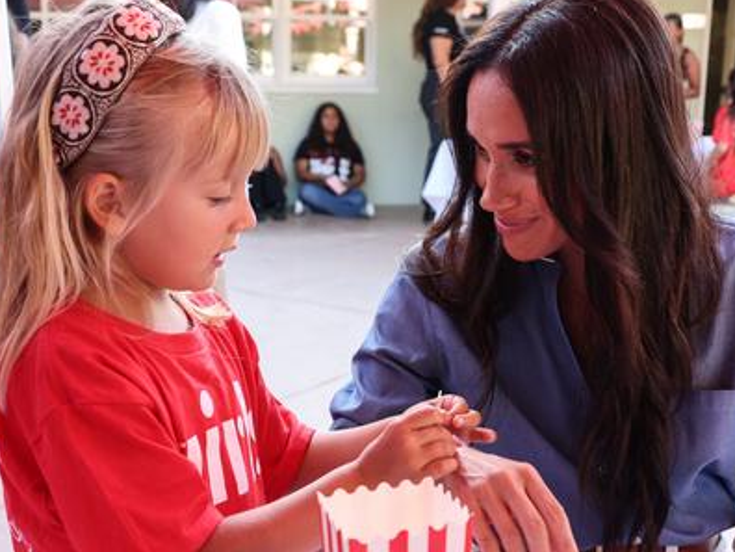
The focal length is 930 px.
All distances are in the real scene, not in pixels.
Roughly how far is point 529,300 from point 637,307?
0.55 ft

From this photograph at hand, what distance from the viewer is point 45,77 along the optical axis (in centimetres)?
102

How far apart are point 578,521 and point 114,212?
2.45 ft

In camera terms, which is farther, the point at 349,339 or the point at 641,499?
the point at 349,339

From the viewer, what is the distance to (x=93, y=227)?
1052 millimetres

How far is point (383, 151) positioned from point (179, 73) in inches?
317

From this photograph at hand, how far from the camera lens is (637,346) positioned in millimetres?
1242

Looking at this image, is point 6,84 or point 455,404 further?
point 6,84

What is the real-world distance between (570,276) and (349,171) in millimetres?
7365

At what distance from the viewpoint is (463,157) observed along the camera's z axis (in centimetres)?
139

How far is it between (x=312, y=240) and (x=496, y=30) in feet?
20.5

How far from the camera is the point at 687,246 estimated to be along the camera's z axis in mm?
1266

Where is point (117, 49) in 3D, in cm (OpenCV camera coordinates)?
(-27, -24, 100)

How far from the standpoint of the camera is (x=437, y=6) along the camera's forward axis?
7770mm

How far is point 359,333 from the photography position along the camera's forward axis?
499 cm

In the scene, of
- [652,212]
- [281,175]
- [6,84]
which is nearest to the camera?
[652,212]

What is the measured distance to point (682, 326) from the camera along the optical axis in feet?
4.16

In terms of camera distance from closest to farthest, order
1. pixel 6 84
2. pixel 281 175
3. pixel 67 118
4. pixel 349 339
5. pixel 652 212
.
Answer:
1. pixel 67 118
2. pixel 652 212
3. pixel 6 84
4. pixel 349 339
5. pixel 281 175

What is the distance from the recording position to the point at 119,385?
94 centimetres

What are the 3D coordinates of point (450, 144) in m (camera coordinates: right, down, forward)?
(0.13, -0.20, 1.42)

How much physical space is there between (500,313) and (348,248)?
5.84 metres

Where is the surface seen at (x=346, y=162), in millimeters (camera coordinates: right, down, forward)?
(-196, -1045, 8611)

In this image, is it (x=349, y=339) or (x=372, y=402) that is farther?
(x=349, y=339)
